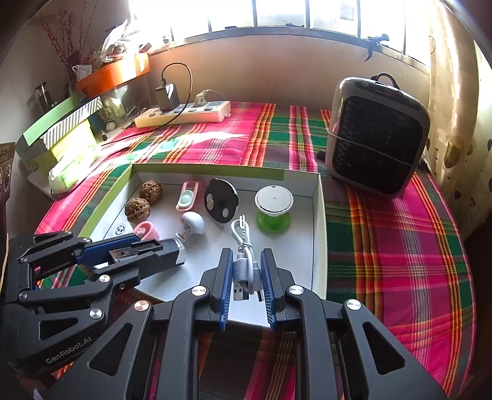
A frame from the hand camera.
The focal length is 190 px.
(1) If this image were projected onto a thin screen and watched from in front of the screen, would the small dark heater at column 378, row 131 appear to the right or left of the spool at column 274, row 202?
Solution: Right
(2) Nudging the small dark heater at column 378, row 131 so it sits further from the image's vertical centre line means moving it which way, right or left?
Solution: Right
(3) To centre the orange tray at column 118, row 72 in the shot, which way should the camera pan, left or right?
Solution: Left
